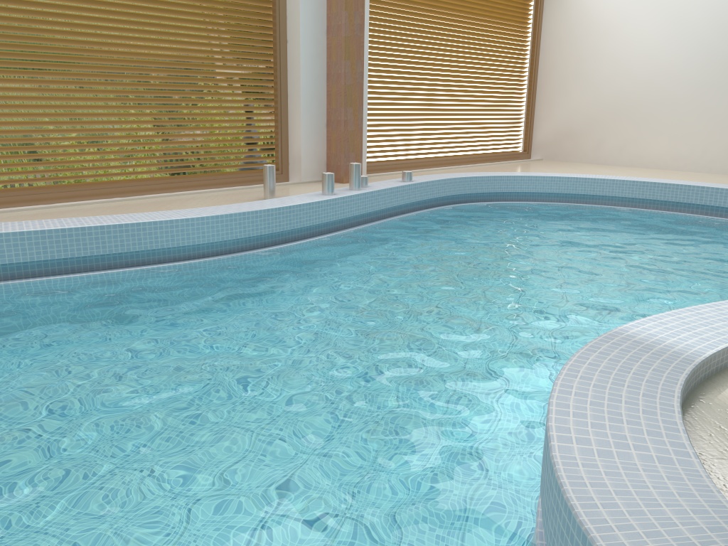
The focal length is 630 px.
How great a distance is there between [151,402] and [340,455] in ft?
2.78

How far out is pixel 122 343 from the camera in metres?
3.07

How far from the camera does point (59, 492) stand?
1.91m

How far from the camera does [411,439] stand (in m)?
2.24

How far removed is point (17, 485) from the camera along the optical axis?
76.3 inches

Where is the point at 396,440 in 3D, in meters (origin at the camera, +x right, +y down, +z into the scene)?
(0.11, 0.59, 2.23)

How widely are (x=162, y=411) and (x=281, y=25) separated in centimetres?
544

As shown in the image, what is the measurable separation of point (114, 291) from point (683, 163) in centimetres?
839

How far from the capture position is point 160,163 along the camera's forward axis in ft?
20.9

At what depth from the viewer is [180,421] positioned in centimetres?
234

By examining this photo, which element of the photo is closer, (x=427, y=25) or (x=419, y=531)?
(x=419, y=531)

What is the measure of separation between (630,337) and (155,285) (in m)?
2.90

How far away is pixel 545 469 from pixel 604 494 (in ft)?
0.83

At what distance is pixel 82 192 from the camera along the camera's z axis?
5655 millimetres

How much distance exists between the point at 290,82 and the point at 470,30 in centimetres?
388

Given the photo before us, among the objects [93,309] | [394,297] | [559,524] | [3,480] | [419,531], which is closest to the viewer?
[559,524]

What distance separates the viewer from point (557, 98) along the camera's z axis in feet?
34.2

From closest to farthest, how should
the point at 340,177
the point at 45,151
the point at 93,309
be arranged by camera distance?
the point at 93,309, the point at 340,177, the point at 45,151

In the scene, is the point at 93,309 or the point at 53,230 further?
the point at 53,230

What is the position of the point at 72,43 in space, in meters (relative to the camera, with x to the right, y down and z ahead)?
(-2.59, -2.04, 5.60)

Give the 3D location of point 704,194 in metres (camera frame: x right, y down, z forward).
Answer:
(3.74, -0.86, 6.92)

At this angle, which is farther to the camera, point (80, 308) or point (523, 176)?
point (523, 176)

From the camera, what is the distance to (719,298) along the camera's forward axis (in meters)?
3.98
